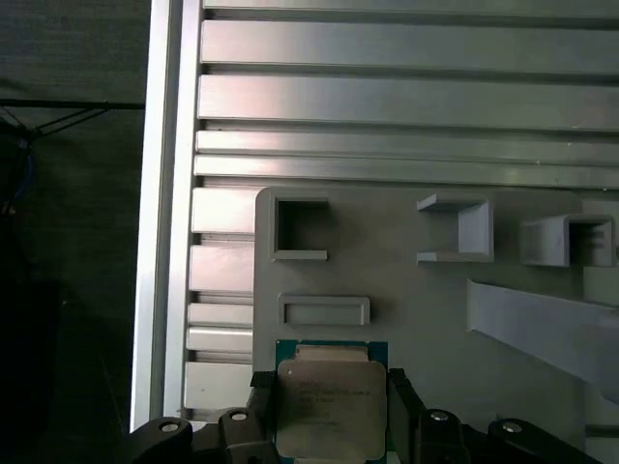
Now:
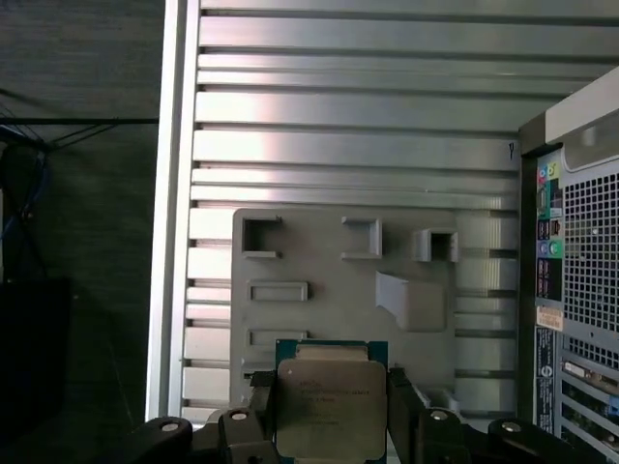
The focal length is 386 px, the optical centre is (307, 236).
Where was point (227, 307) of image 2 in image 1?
[248, 334]
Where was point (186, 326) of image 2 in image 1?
[186, 359]
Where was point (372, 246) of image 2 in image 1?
[468, 242]
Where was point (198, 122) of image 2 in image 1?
[205, 63]
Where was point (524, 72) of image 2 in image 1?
out of view
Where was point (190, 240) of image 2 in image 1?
[192, 234]
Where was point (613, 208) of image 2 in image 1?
out of view
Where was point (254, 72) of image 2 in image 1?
out of view
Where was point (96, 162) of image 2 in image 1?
[86, 153]
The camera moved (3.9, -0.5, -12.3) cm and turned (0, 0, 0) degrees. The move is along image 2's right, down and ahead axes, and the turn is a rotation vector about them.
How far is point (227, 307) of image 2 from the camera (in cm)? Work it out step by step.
Match in image 1: (248, 334)
Lens distortion: small
With the camera's turn undone = (248, 334) rotated by (0, 0, 0) degrees = (248, 334)
Shift in y = 334 − 307 = 27 px
Pixels from centre = 334 − 236 = 98 px
Depth = (focal length × move down − pixels from centre × move ahead) / shift = (386 × (-0.5) − 98 × (-12.3)) / 27 = (-193 − (-1205.4)) / 27 = 1012.4 / 27 = 37.5 cm
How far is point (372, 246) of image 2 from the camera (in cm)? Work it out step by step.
Match in image 1: (468, 242)
Lens distortion: small
With the camera's turn undone = (468, 242) rotated by (0, 0, 0) degrees = (468, 242)
Shift in x = 468 − 372 = 96 px
Pixels from centre = 468 − 307 = 161 px
Depth = (focal length × move right − pixels from centre × move ahead) / shift = (386 × 3.9 − 161 × (-12.3)) / 96 = (1505.4 − (-1980.3)) / 96 = 3485.7 / 96 = 36.3 cm
